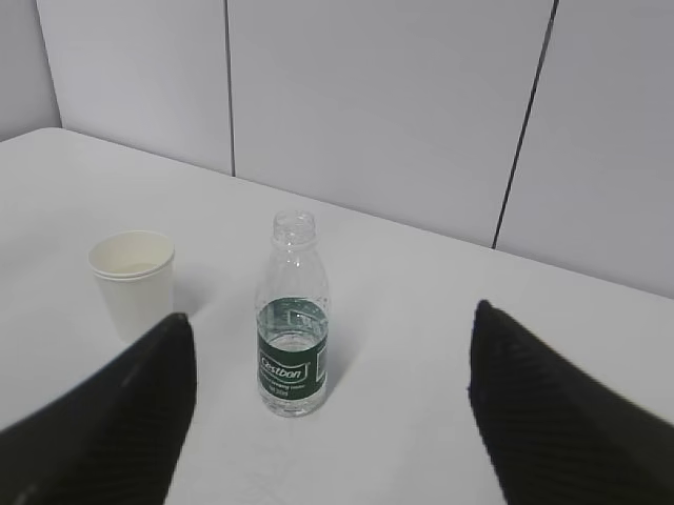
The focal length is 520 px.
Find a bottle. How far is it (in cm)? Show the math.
Pixel: (293, 316)
Edges: (256, 314), (329, 314)
Size in the image = 329 - 256 = 73 px
True size ~ 5.6 cm
Distance = focal length * true size / size in the image = 520 * 5.6 / 73 = 39.9 cm
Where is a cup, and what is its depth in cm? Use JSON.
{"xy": [133, 280], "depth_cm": 45.7}
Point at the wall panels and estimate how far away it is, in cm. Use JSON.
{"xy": [378, 105], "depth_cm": 67.0}
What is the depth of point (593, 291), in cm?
60.7
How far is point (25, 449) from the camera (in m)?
0.068
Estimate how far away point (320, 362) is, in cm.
41.5
